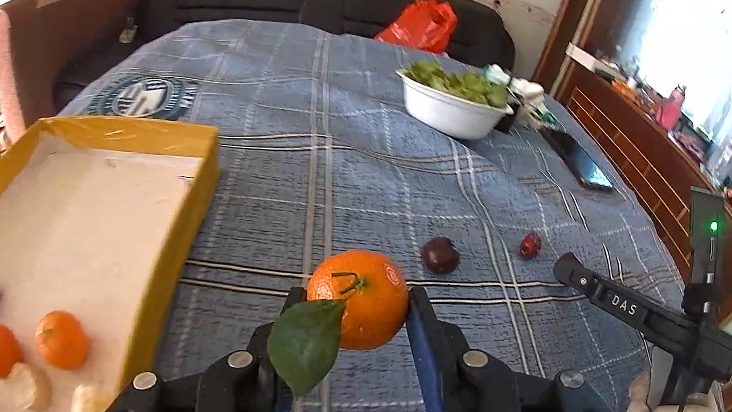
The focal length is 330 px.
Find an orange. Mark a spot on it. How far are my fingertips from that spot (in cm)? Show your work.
Where the fingertips would meet: pixel (357, 296), depth ≈ 13.1 cm
Orange: pixel (363, 279), depth ≈ 10.7 cm
Forward = object depth - fingertip depth = 10.7 - 13.1 = -2.4 cm
Right of the fingertips ≈ 0.2 cm
Down from the fingertips ≈ -1.2 cm
Straight-line distance = √(forward² + right² + down²) = √((-2.4)² + 0.2² + (-1.2)²) = 2.7 cm
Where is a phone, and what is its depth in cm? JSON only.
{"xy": [576, 158], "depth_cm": 42.3}
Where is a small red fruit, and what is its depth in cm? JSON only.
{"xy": [529, 247], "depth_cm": 25.9}
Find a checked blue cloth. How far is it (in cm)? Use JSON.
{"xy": [328, 168], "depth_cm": 29.8}
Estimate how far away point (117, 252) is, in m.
0.185
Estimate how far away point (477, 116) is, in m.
0.333
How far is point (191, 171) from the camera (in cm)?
25.8
